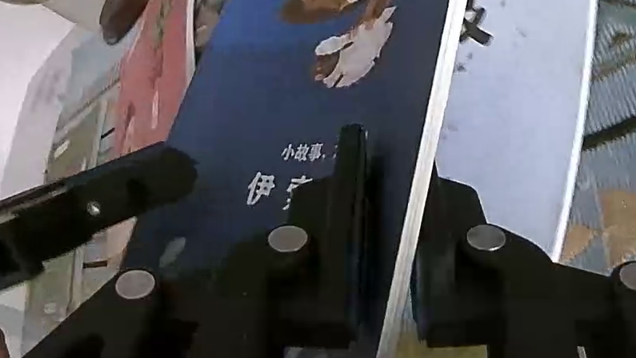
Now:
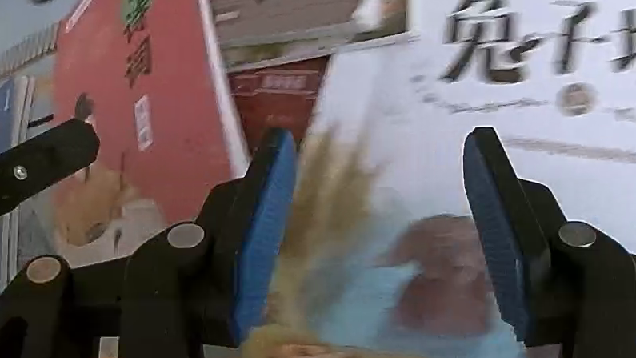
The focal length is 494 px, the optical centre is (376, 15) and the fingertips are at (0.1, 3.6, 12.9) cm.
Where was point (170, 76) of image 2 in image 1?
[169, 76]
